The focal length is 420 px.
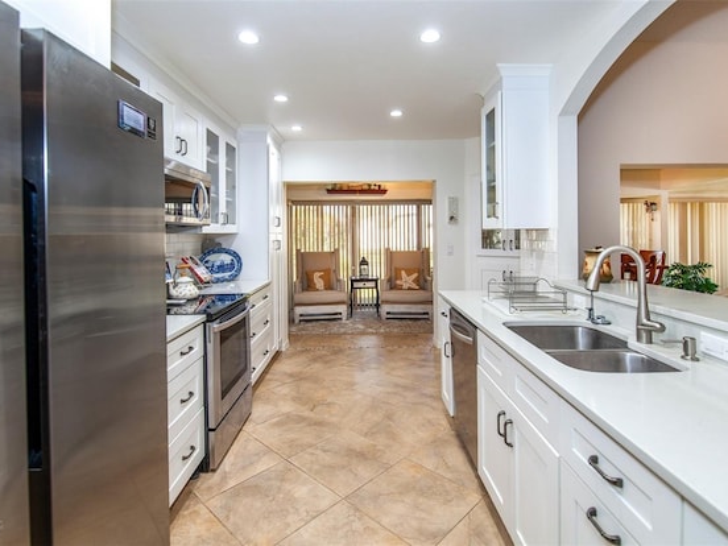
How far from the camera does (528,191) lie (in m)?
2.82

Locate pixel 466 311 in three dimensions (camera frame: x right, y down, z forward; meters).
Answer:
(0.57, 0.22, 2.32)

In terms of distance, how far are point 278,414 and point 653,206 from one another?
22.6ft

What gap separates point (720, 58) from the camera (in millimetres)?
2992

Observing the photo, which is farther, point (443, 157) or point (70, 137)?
point (443, 157)

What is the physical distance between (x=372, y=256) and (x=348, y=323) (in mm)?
1848

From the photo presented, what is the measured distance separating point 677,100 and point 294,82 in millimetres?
2820

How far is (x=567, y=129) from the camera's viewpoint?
2696mm

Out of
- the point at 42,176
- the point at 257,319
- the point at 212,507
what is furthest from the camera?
the point at 257,319

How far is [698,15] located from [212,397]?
13.2 ft

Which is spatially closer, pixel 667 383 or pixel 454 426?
pixel 667 383

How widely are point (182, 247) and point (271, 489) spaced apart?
2.36m

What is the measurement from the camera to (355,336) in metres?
5.67

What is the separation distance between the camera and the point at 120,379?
111 cm

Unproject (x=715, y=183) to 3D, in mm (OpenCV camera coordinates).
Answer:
(5684, -1438, 6581)

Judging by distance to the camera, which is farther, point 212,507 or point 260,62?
point 260,62

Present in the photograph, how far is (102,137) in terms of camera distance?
103 cm

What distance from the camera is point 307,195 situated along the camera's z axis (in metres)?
7.67

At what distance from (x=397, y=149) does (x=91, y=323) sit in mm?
4373

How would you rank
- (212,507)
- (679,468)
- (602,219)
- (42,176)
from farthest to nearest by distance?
(602,219)
(212,507)
(42,176)
(679,468)

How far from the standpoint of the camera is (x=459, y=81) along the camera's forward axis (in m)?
3.05

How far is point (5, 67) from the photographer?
2.48 ft

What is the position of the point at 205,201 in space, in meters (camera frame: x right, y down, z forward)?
(-1.07, -0.49, 2.90)
